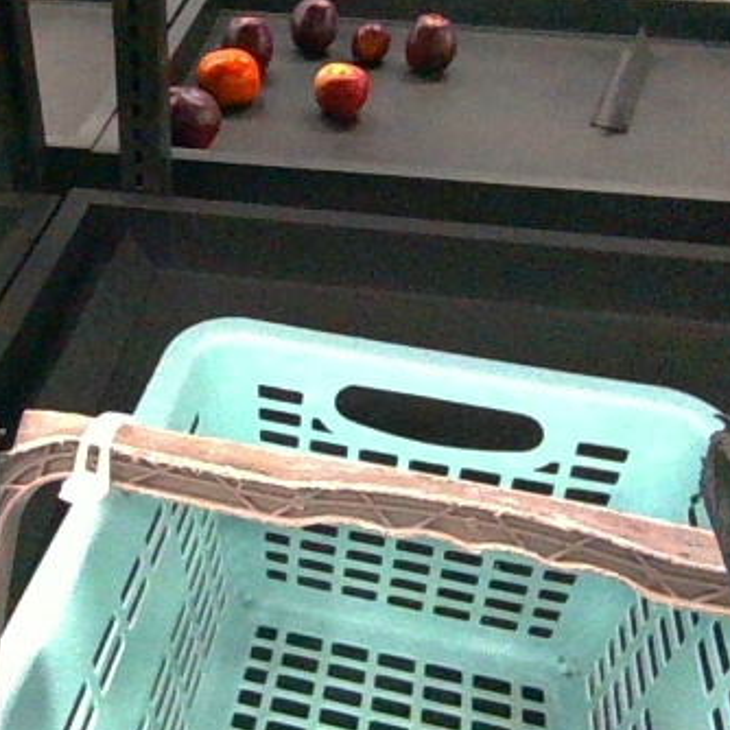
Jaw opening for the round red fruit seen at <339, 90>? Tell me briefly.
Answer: About 75 mm across.
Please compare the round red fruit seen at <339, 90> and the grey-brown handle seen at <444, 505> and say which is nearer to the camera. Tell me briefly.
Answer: The grey-brown handle, I think.
